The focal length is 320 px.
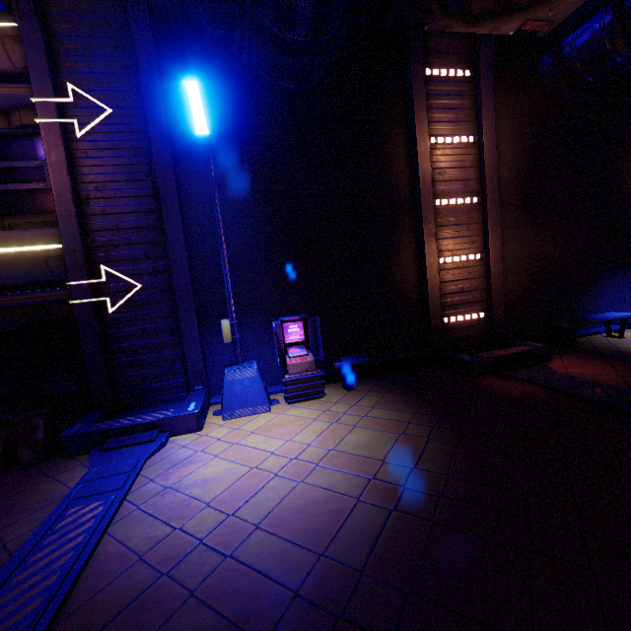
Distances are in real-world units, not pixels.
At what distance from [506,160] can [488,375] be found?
663cm

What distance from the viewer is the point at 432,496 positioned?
383 centimetres

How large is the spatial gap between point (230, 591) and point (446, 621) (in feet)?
6.14

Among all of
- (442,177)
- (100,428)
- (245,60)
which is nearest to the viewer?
(100,428)

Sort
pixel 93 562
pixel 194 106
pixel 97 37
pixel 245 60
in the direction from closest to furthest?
1. pixel 93 562
2. pixel 194 106
3. pixel 245 60
4. pixel 97 37

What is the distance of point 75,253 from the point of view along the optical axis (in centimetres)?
696

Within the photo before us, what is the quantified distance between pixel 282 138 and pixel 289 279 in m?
3.61

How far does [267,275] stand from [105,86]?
5460 millimetres

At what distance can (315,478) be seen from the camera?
4441 millimetres

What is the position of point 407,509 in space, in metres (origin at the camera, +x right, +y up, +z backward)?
(1.07, -2.25, -3.67)

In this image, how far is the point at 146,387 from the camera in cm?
768

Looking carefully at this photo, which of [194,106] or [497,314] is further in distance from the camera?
[497,314]

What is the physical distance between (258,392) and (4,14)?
976 cm

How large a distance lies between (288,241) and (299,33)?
414 centimetres

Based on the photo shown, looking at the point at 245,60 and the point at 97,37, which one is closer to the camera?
the point at 245,60

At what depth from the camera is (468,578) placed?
278cm

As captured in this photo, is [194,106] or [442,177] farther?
[442,177]

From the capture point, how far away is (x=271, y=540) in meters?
3.44

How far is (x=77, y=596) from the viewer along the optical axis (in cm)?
303

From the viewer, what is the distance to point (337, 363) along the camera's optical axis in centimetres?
762

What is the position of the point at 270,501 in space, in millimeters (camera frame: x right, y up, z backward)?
(-579, -2400, -4074)

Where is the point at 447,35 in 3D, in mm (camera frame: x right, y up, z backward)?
(3572, 7586, -8562)

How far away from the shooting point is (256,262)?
324 inches
